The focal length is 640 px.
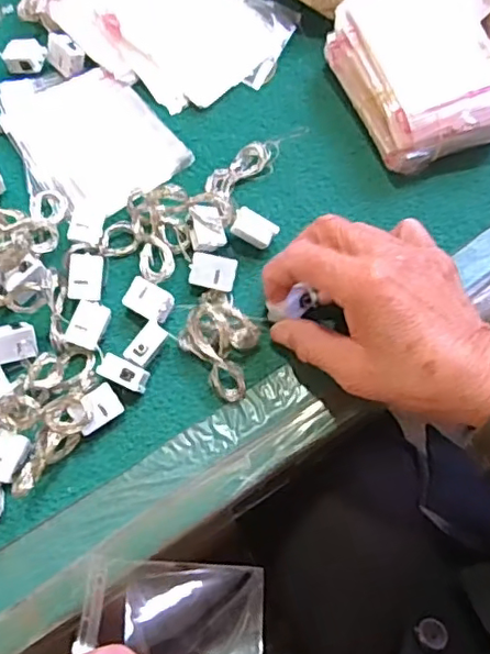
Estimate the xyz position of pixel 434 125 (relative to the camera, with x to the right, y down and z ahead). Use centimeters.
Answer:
(11.5, -12.0, 39.5)

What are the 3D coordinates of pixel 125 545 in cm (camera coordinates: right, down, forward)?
(-6.5, 12.0, 33.8)

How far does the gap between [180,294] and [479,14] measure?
255 mm

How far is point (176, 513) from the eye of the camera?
346mm

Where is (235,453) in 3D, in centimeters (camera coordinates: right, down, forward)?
(-0.5, 7.3, 35.7)

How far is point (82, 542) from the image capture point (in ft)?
1.121

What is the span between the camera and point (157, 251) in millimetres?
397

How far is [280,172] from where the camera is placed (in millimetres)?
428

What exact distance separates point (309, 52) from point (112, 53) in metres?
0.138

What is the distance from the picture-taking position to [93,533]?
343 mm

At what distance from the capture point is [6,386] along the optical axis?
36.0cm

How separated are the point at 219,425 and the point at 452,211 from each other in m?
0.203

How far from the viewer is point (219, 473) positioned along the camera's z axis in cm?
35.4

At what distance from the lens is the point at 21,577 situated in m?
0.337

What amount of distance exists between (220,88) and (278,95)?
0.041m

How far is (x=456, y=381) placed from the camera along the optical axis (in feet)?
1.000
